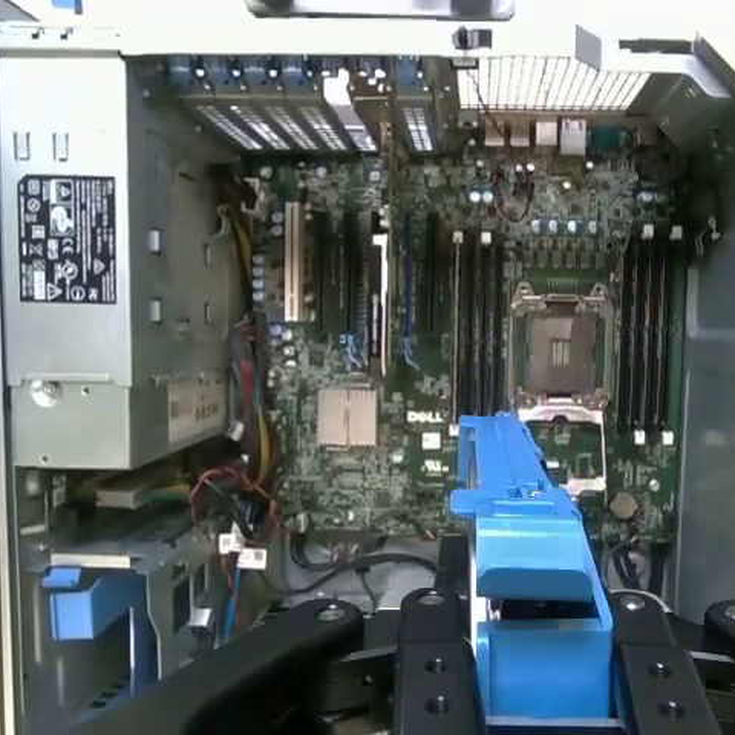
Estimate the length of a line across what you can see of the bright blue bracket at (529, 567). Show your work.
Actual span ~ 2.0 cm
Edges: (477, 576), (592, 557)
Span in the image = sqrt((592 - 477)**2 + (576 - 557)**2) = 117 px
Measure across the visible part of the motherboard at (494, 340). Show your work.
Actual span ~ 31.0 cm
Edges: (269, 349), (682, 333)
Span in the image = sqrt((682 - 269)**2 + (349 - 333)**2) = 413 px
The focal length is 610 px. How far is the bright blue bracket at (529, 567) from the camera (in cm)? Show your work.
Depth = focal length * actual span / span in the image = 610 * 2.0 / 117 = 10.4 cm
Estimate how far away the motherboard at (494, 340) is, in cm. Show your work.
Depth = focal length * actual span / span in the image = 610 * 31.0 / 413 = 45.8 cm
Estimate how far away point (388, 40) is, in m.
0.291
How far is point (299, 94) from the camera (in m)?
0.340
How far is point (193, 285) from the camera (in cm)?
38.1
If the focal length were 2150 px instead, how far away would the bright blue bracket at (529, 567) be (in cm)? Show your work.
Depth = focal length * actual span / span in the image = 2150 * 2.0 / 117 = 36.8 cm
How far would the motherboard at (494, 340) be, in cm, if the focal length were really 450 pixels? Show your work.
Depth = focal length * actual span / span in the image = 450 * 31.0 / 413 = 33.8 cm
